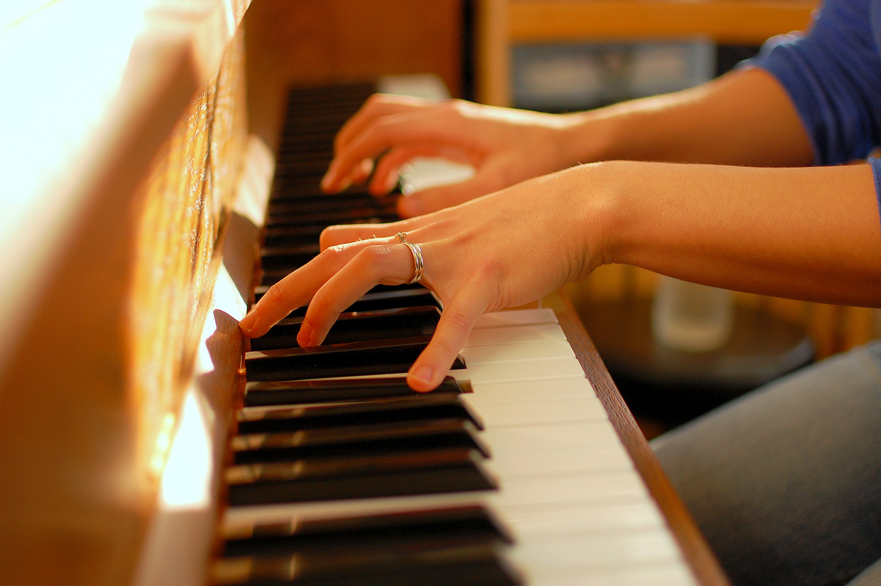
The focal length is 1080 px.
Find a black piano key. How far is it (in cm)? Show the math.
Position in the image: (364, 529)
Endpoints: (226, 539), (499, 521)
Apparent size = √((499 - 226)² + (539 - 521)²) = 274 px
Real size ≈ 8.8 cm
Depth = focal length × real size / apparent size = 1080 × 8.8 / 274 = 34.7 cm
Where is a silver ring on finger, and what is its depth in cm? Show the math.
Position in the image: (416, 256)
Endpoints: (404, 232), (420, 280)
Apparent size = √((420 - 404)² + (280 - 232)²) = 51 px
Real size ≈ 2.1 cm
Depth = focal length × real size / apparent size = 1080 × 2.1 / 51 = 44.5 cm
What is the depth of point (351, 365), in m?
0.426
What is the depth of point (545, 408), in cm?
40.7
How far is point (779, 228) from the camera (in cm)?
45.1
